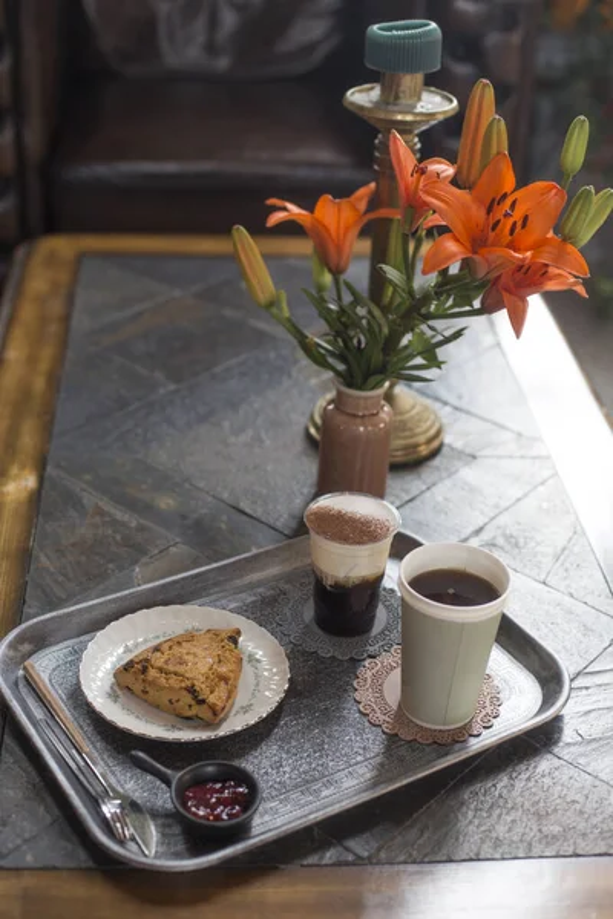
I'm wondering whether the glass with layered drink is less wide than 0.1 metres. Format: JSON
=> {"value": true}
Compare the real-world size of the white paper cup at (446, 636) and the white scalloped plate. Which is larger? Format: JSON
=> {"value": "white scalloped plate"}
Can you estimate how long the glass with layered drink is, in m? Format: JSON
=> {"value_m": 0.12}
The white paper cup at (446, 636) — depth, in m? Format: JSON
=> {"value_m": 1.41}
